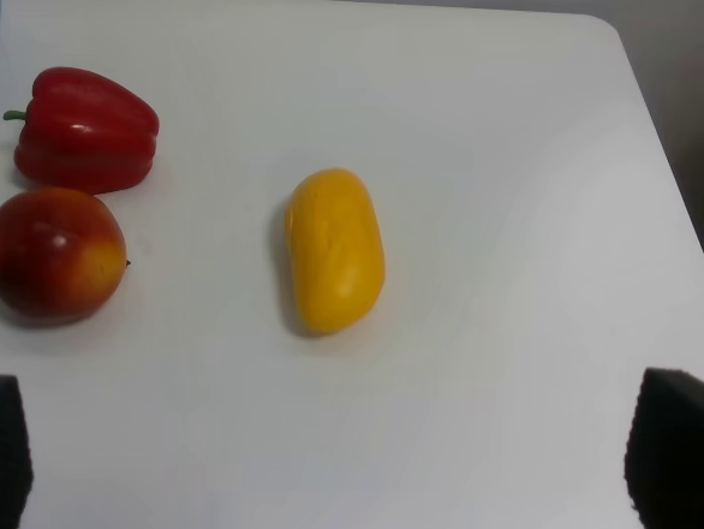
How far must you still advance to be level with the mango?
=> Something like 30 centimetres.
